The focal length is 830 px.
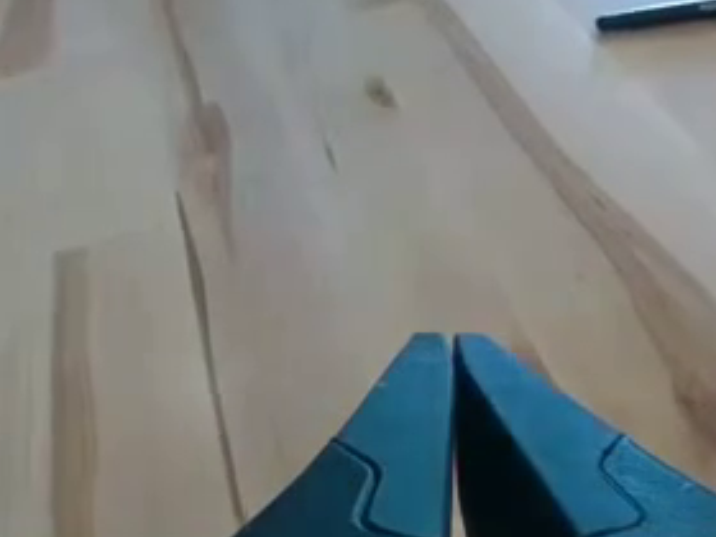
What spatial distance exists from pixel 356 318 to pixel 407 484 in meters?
0.18

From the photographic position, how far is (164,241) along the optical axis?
0.922 feet

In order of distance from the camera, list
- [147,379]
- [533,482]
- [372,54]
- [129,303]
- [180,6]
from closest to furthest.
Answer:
[533,482], [147,379], [129,303], [372,54], [180,6]

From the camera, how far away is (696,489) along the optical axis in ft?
0.22

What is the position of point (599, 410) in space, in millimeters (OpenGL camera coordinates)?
(62, -36, -215)

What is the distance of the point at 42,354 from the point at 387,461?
205mm

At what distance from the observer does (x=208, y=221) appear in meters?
0.29

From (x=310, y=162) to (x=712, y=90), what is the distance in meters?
0.15

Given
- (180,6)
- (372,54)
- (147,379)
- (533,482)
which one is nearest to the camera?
(533,482)

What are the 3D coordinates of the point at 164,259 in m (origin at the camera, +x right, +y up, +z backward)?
(-0.063, 0.003, -0.275)

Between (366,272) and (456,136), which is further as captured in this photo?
(456,136)

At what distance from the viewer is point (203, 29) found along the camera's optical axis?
1.255ft

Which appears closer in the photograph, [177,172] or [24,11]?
[177,172]

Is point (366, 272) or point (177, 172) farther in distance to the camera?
point (177, 172)

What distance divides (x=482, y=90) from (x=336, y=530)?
0.918 feet

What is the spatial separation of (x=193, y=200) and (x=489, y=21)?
0.15 m

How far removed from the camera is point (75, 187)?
1.009 ft

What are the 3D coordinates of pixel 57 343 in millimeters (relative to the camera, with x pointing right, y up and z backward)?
(-90, -22, -255)

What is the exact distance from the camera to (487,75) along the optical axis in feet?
1.08

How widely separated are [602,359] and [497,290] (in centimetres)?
3.8

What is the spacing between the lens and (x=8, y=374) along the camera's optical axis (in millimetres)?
248

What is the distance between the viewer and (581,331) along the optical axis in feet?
0.77

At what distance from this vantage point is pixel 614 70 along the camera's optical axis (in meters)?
0.32
